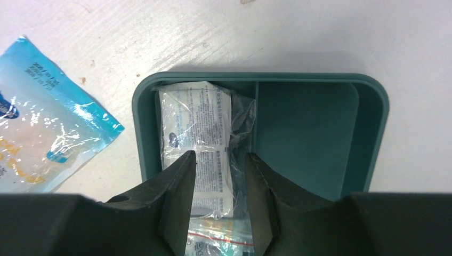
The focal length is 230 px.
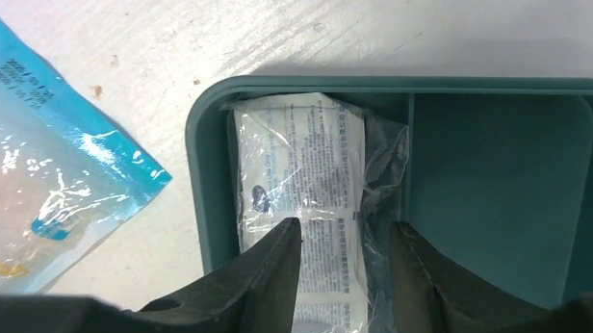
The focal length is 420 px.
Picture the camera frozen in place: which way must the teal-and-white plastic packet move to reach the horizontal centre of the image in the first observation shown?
right

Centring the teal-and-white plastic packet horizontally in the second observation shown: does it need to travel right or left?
right

